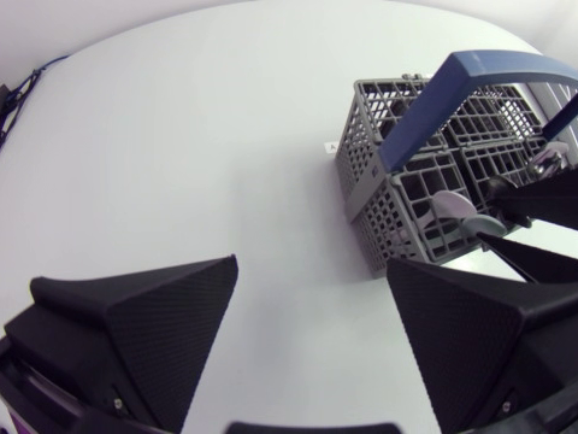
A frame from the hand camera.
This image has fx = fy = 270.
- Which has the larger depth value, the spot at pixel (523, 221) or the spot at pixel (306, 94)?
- The spot at pixel (306, 94) is deeper.
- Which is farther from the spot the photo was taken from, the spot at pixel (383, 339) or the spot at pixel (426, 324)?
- The spot at pixel (383, 339), it's more distant.
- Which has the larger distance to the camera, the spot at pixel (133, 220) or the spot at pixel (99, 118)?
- The spot at pixel (99, 118) is deeper.
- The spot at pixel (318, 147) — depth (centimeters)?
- 30.6 cm from the camera.
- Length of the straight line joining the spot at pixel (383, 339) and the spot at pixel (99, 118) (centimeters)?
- That's roughly 46.6 cm.
